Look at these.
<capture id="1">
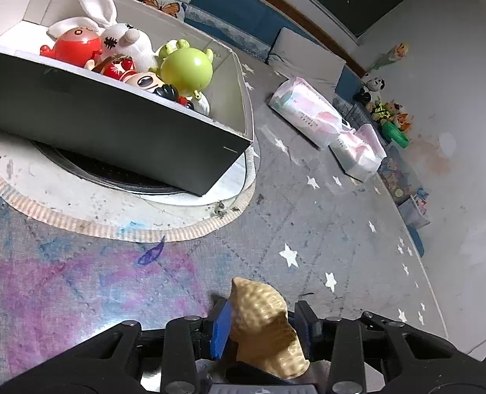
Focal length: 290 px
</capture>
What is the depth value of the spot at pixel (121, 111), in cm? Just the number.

16.6

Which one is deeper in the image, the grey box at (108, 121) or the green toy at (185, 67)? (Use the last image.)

green toy

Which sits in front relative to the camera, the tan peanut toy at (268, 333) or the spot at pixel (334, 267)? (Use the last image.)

tan peanut toy at (268, 333)

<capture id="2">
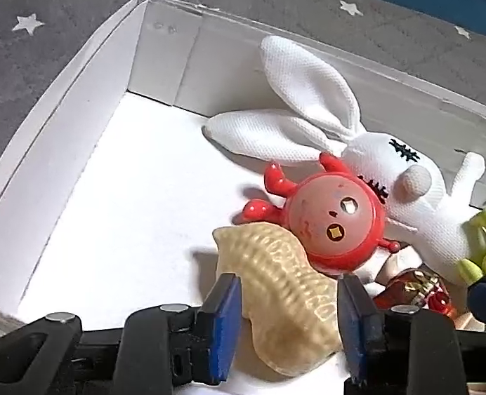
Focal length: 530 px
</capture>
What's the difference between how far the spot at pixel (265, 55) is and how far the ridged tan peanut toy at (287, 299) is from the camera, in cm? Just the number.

5.9

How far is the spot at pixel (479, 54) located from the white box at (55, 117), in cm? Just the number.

43.8

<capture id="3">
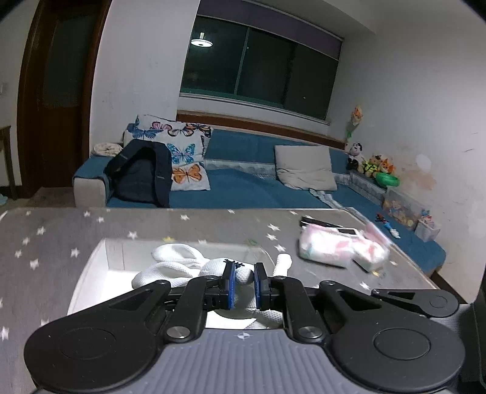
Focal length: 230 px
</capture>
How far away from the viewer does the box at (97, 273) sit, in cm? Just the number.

28.2

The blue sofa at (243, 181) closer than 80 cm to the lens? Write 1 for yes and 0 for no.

0

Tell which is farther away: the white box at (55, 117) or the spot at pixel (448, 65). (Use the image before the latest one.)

spot at pixel (448, 65)

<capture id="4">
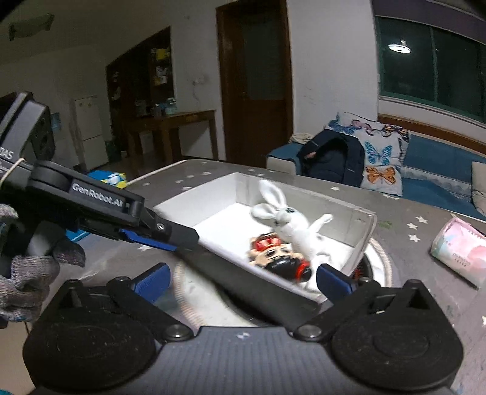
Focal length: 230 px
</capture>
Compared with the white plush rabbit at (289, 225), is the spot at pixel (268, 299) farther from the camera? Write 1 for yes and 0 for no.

0

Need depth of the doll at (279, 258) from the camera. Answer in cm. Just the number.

24.6

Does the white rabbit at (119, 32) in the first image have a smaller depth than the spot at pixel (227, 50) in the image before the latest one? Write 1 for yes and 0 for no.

1

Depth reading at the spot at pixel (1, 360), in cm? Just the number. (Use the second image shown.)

8.2

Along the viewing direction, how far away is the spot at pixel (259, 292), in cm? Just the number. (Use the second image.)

20.3

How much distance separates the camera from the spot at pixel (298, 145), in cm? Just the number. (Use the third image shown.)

214.7

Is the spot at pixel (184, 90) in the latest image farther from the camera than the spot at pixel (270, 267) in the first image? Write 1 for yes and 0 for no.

1

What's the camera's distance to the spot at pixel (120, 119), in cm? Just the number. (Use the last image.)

366.9

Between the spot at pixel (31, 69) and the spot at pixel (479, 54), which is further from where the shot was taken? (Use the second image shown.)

spot at pixel (479, 54)

